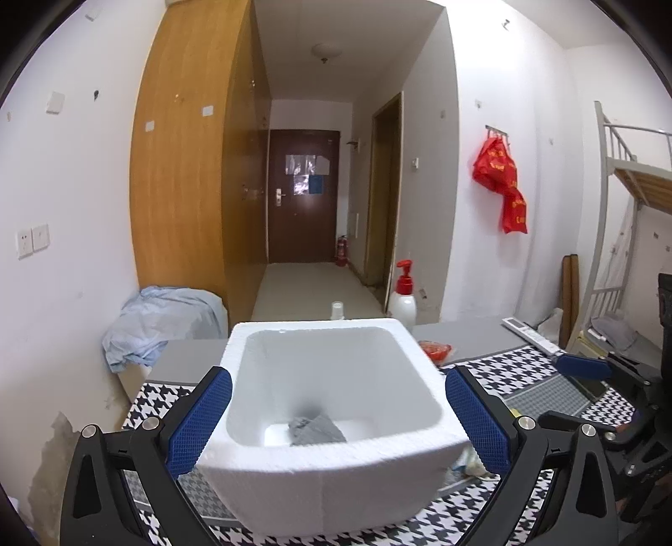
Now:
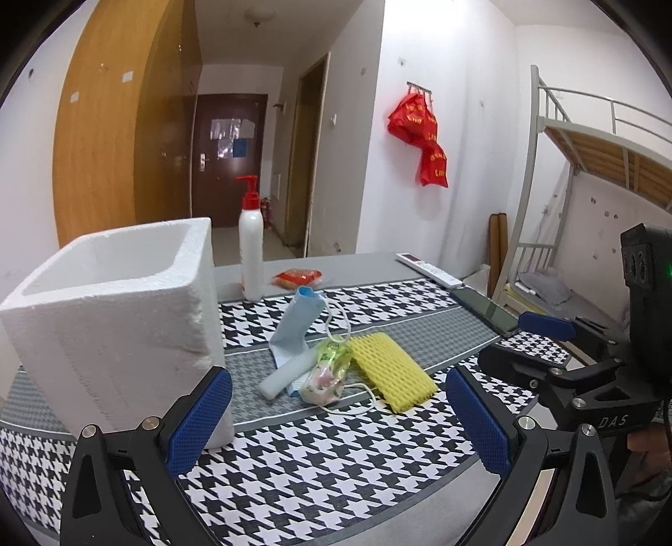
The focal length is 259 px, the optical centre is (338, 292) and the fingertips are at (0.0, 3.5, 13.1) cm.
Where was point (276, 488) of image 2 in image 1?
[452, 543]
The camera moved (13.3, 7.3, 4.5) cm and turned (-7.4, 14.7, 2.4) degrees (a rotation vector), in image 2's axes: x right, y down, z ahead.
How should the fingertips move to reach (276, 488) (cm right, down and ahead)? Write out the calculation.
In image 1: (452, 543)
Lens distortion: too large to triangulate
Depth by eye ≈ 16.1 cm
Right of the camera ≈ -5.0 cm
Down from the camera ≈ 15.9 cm
Offset = (right, down, depth) - fingertips = (-5.0, 15.9, 16.1) - (0.0, 3.5, 13.1) = (-5.0, 12.4, 3.0) cm
Between the fingers? no
